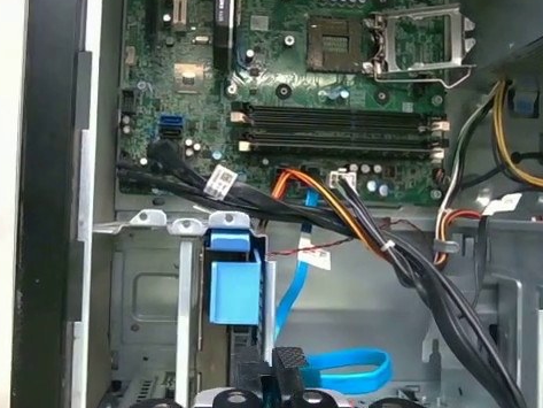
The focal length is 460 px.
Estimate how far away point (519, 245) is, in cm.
25.6
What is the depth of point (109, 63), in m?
0.299
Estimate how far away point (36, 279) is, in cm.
17.3
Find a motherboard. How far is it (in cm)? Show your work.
Pixel: (279, 54)
Endpoints: (125, 41), (450, 60)
Apparent span = sqrt((450 - 125)^2 + (60 - 41)^2) = 326 px
Actual span: about 23.9 cm
Distance = focal length * actual span / apparent span = 460 * 23.9 / 326 = 33.7 cm
